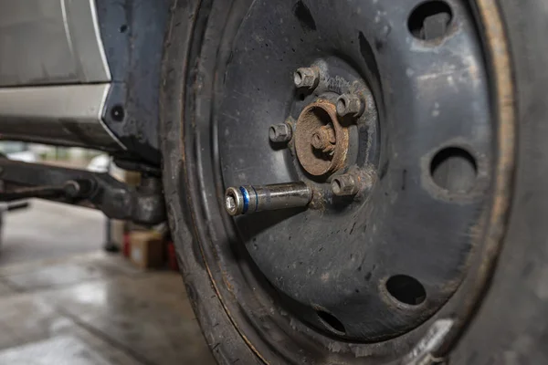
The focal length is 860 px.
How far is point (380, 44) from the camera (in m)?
0.61
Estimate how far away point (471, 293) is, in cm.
57.0
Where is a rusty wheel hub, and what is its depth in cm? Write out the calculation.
Pixel: (321, 139)
Opposite edges: (318, 101), (323, 175)
Size in the image = sqrt((323 - 318)**2 + (175 - 101)**2) = 74 px
True size ~ 6.2 cm
Depth = focal length * true size / size in the image = 860 * 6.2 / 74 = 72.1 cm
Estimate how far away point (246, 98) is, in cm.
76.9
